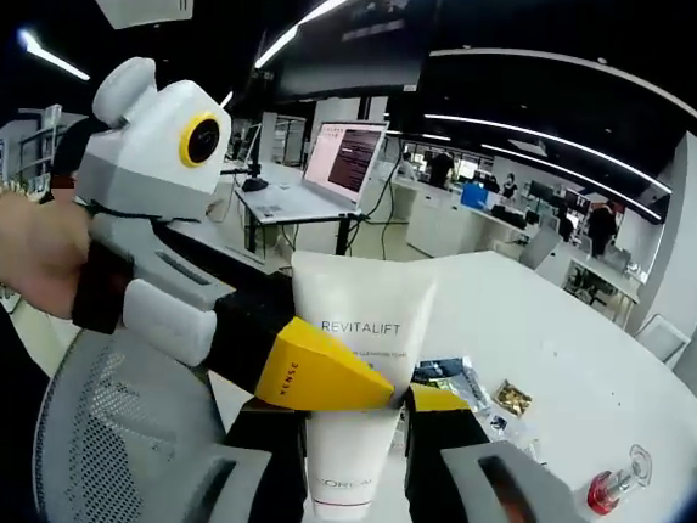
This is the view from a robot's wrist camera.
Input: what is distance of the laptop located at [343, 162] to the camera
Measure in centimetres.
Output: ~69.6 centimetres.
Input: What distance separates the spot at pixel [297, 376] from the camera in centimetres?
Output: ~7.4 centimetres.
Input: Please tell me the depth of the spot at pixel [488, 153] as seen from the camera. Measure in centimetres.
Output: ~488.8 centimetres.
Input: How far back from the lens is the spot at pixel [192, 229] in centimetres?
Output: ~12.1 centimetres.
